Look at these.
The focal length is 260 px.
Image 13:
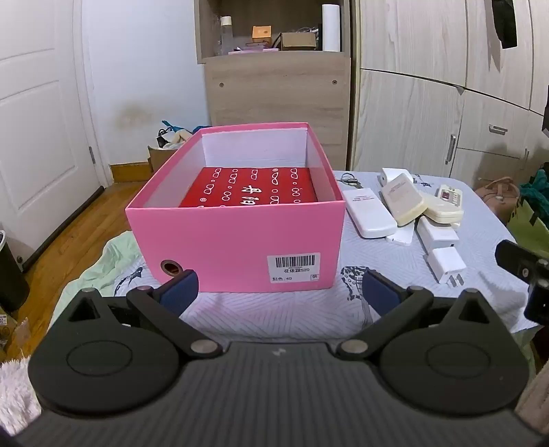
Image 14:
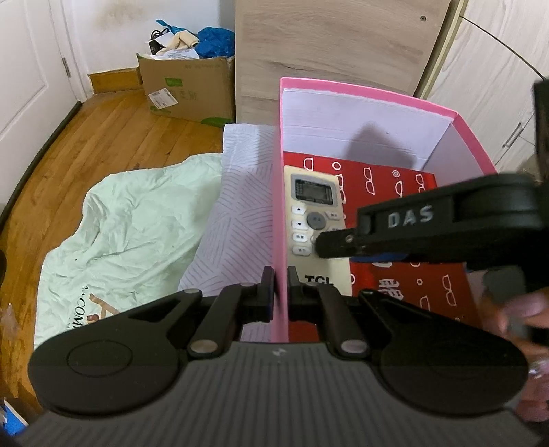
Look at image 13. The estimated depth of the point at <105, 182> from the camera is 129.0 centimetres.
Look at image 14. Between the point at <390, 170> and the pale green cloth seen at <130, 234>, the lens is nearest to the point at <390, 170>.
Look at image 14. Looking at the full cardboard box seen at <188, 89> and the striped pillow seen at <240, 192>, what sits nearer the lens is the striped pillow.
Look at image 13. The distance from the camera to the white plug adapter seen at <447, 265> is 25.2 centimetres.
